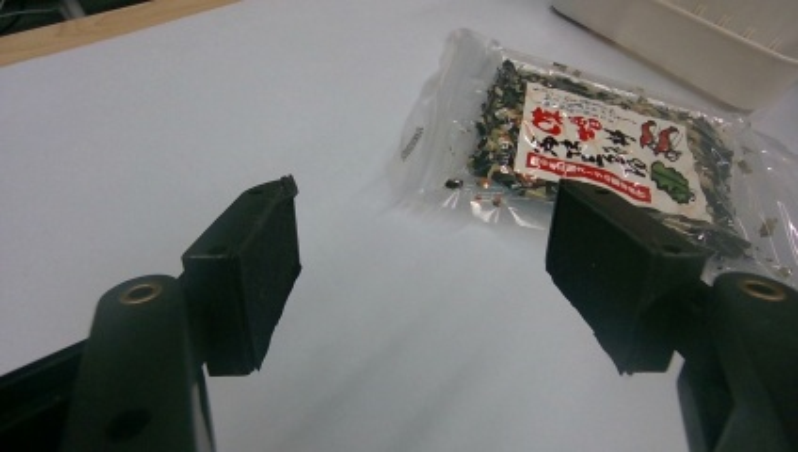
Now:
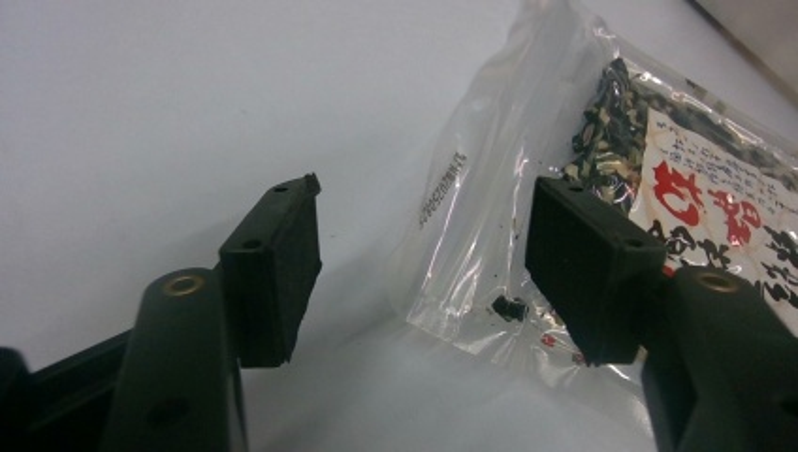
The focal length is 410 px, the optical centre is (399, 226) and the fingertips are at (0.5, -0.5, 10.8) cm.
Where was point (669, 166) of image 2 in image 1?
[542, 109]
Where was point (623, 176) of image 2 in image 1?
[512, 117]
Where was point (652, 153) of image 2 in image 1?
[530, 104]
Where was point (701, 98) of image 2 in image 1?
[563, 71]
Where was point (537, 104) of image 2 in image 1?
[458, 93]
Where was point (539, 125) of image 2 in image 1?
[461, 103]
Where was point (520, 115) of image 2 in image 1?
[450, 101]
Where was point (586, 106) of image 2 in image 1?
[487, 88]
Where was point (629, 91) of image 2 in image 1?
[516, 76]
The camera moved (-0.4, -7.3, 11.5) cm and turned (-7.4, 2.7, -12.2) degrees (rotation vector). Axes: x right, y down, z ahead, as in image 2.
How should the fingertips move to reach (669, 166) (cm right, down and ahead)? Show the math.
Match in image 1: (542, 109)
Lens distortion: small
Without the rotation = (542, 109) rotated by (7.4, -2.7, 12.2) degrees = (554, 85)
Shift in x = 554 - 669 = -115 px
Pixels from centre = 554 - 399 = 155 px
Depth = (focal length × move right - pixels from centre × move ahead) / shift = (410 × (-0.4) - 155 × 11.5) / (-115) = (-164 - 1782.5) / (-115) = -1946.5 / (-115) = 16.9 cm
Right of the camera ≈ 11.3 cm
Down from the camera ≈ -2.5 cm
From the fingertips = (right, down, depth) - fingertips = (11.3, -2.5, 16.9) - (0.5, -0.5, 10.8) = (10.8, -2.0, 6.1) cm
Between the fingers? no
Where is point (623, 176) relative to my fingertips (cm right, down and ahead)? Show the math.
Match in image 1: (512, 117)
Lens distortion: small
Without the rotation = (512, 117) rotated by (7.4, -2.7, 12.2) degrees = (522, 86)
Shift in x = 522 - 623 = -101 px
Pixels from centre = 522 - 399 = 123 px
Depth = (focal length × move right - pixels from centre × move ahead) / shift = (410 × (-0.4) - 123 × 11.5) / (-101) = (-164 - 1414.5) / (-101) = -1578.5 / (-101) = 15.6 cm
Right of the camera = (x - centre x) × depth / focal length = (623 - 399) × 15.6 / 410 = 8.5 cm
Down from the camera = (y - centre y) × depth / focal length = (176 - 226) × 15.6 / 410 = -1.9 cm
From the fingertips = (right, down, depth) - fingertips = (8.5, -1.9, 15.6) - (0.5, -0.5, 10.8) = (8.0, -1.4, 4.8) cm
Between the fingers? no
